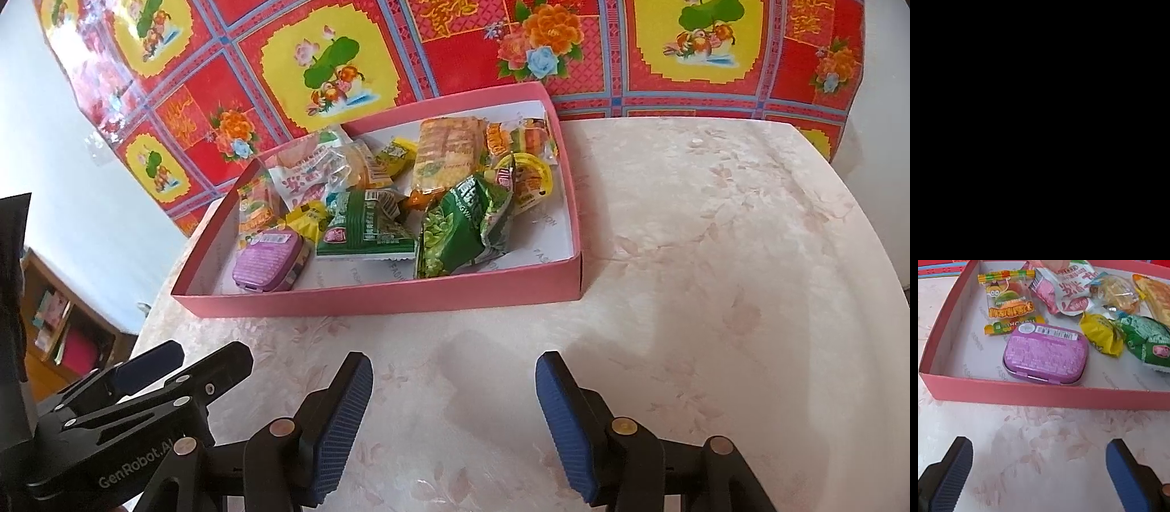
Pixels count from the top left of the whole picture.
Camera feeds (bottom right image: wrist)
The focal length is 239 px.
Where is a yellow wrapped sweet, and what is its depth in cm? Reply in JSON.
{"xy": [1102, 340], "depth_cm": 17.4}
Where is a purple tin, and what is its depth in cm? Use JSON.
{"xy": [1046, 355], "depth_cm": 16.2}
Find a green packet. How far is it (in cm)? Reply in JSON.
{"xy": [1155, 345], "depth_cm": 14.8}
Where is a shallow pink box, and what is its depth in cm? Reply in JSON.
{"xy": [1087, 394], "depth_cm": 13.9}
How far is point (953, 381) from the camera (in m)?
0.135
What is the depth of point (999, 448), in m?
0.142
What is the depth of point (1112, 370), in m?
0.177
